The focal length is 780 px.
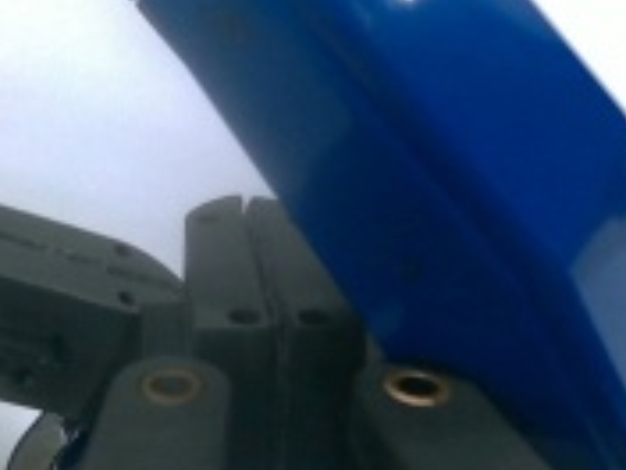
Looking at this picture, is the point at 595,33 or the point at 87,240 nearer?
the point at 87,240

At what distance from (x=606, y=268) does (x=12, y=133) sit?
0.652 ft

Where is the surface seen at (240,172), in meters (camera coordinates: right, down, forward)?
(-0.020, -0.017, 0.210)

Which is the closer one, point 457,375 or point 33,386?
point 457,375

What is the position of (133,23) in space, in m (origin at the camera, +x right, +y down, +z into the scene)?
(-0.065, -0.077, 0.273)

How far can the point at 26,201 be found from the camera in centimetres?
20.3

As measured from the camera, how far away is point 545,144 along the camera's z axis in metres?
0.068

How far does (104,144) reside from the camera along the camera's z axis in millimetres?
221

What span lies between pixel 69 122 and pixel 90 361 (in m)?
0.139

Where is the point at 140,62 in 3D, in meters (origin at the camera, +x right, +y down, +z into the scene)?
(-0.058, -0.058, 0.254)

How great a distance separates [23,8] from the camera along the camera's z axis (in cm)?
28.8

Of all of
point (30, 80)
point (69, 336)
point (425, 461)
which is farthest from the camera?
point (30, 80)

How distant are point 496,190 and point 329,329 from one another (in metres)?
0.022

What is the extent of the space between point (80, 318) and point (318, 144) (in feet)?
0.178

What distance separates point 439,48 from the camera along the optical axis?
0.210 ft

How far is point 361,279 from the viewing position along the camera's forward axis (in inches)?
2.81

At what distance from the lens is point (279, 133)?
67mm

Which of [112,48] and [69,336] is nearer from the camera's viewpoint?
[69,336]

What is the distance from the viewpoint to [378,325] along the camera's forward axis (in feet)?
0.241

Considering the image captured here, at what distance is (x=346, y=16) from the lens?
6.3 cm

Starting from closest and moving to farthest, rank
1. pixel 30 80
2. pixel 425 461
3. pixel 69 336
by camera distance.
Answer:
pixel 425 461
pixel 69 336
pixel 30 80

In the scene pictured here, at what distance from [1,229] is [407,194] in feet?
0.223

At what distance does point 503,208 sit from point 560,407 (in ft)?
0.059
